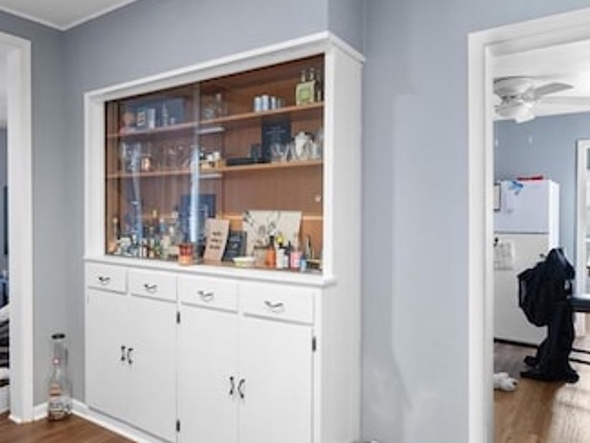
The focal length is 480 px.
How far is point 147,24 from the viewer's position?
2.76m

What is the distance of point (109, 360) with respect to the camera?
9.70 feet

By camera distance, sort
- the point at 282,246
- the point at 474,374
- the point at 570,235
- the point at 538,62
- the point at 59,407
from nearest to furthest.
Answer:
the point at 474,374
the point at 282,246
the point at 59,407
the point at 538,62
the point at 570,235

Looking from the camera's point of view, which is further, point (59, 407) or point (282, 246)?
point (59, 407)

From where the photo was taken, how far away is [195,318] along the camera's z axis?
2.54 m

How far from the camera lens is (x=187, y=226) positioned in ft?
9.84

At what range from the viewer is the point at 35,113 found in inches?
121

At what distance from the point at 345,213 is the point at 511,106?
2.50 m

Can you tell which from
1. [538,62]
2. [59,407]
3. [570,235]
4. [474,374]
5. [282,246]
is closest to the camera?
[474,374]

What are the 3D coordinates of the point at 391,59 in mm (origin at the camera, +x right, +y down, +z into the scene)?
(456, -801, 2366)

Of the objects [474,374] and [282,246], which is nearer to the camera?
[474,374]

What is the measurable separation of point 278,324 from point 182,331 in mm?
647

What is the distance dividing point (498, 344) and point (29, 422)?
4514 millimetres

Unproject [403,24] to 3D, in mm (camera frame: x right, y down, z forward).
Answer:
(511, -956, 2331)

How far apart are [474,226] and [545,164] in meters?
4.70

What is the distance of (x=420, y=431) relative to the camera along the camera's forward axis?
2362 millimetres

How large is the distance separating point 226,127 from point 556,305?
317cm

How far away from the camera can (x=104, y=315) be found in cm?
298

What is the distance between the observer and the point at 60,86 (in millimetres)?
3226

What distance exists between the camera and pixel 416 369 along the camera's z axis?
2352 mm

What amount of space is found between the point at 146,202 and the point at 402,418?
2.04 meters

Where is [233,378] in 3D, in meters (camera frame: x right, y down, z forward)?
(-0.33, 0.79, 2.42)

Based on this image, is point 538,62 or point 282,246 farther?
point 538,62
